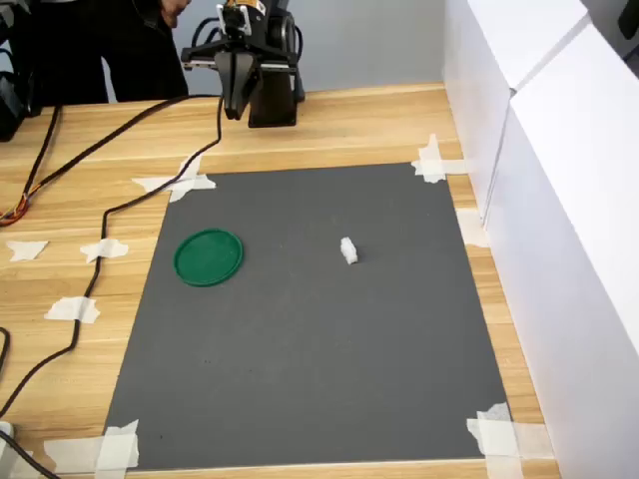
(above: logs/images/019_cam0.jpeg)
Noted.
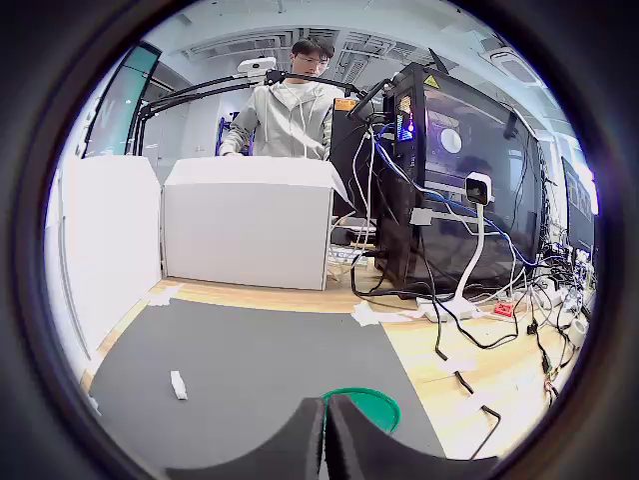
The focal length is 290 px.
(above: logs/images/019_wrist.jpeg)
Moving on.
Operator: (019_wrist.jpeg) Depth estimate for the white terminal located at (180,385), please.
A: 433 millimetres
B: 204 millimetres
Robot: B: 204 millimetres
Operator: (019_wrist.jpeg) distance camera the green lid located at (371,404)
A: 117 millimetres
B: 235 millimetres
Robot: B: 235 millimetres
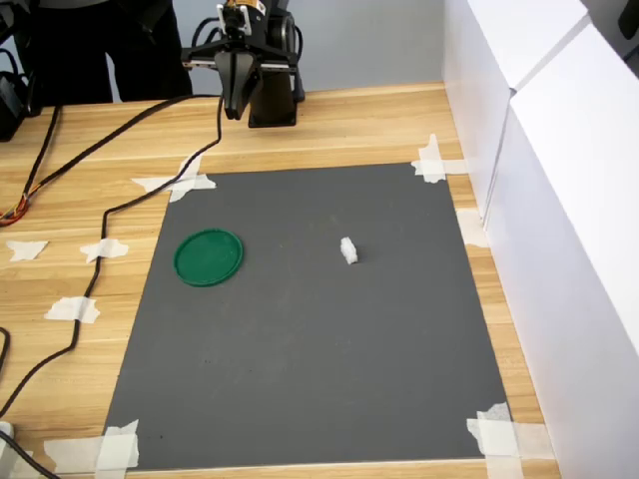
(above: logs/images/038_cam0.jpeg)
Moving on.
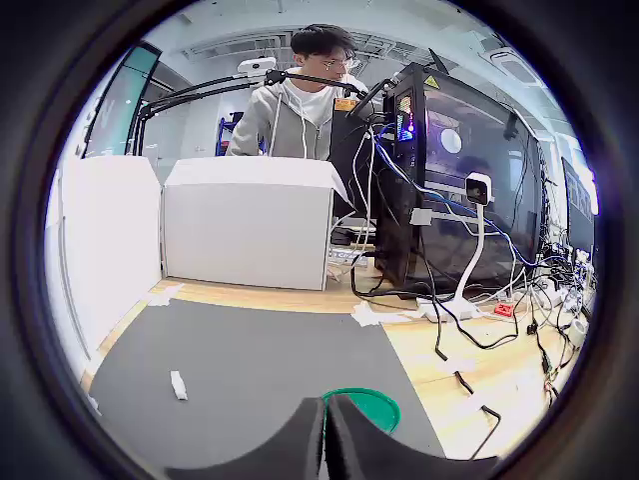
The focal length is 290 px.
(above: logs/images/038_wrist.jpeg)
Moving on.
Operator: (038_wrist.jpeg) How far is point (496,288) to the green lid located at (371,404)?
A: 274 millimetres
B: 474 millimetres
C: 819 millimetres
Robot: B: 474 millimetres
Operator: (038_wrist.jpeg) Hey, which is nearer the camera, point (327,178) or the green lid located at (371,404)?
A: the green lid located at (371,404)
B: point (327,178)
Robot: A: the green lid located at (371,404)
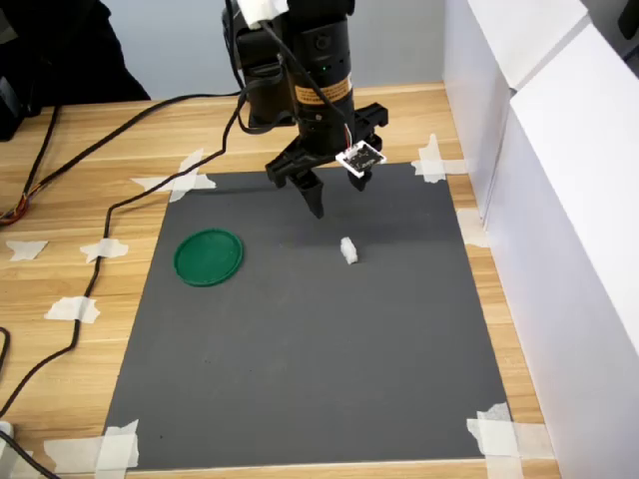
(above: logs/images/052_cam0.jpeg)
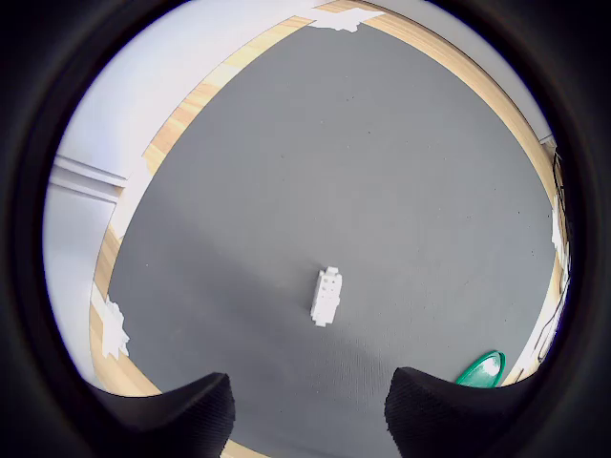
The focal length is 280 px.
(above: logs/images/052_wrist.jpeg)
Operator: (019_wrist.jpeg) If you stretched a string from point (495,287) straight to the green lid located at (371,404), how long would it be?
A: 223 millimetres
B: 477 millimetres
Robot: B: 477 millimetres
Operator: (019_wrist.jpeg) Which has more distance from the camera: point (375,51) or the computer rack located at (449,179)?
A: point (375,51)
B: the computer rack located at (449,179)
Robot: A: point (375,51)
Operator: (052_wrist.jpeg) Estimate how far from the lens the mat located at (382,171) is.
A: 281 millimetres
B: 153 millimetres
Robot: B: 153 millimetres
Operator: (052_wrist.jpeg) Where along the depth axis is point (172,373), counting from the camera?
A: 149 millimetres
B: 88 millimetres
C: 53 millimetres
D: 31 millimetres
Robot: A: 149 millimetres
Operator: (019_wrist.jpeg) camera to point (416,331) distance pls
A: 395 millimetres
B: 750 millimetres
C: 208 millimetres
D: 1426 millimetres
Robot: A: 395 millimetres
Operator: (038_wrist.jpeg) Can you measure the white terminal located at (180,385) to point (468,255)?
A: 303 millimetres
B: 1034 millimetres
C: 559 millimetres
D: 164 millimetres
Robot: C: 559 millimetres
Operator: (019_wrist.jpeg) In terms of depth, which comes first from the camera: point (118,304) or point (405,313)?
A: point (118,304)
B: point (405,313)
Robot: A: point (118,304)
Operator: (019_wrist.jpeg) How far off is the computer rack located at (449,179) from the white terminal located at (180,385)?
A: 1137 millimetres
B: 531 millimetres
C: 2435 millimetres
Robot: B: 531 millimetres
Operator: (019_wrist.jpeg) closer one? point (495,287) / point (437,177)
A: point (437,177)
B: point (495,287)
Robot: A: point (437,177)
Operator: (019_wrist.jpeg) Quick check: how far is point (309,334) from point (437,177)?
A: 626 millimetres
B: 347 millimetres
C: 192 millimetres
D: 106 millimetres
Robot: B: 347 millimetres
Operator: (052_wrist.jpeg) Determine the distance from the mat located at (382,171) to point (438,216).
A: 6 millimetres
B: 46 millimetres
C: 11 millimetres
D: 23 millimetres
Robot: B: 46 millimetres
